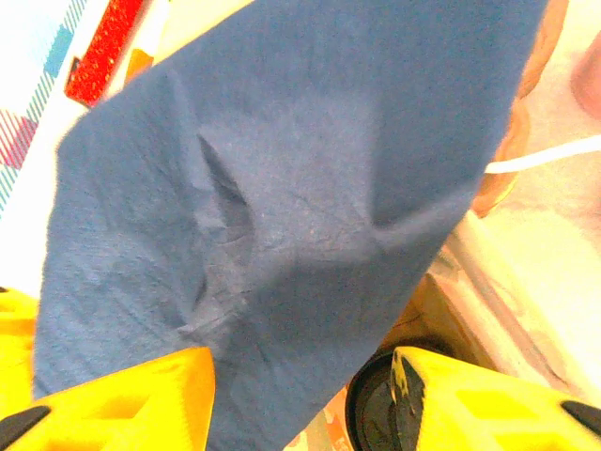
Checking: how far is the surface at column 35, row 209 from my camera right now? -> 545 millimeters.
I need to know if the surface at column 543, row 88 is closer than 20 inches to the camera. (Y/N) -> Y.
